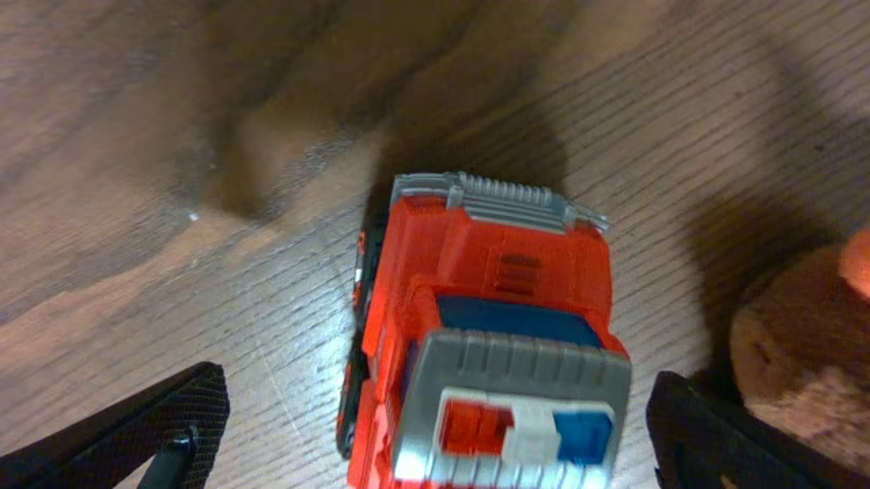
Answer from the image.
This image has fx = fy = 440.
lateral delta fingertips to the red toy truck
1.0 centimetres to the right

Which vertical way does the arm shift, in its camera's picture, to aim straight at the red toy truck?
up

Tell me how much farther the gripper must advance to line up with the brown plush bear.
about 2.5 centimetres

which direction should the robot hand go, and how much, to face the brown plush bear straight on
9.8 centimetres to the right, 0.5 centimetres up

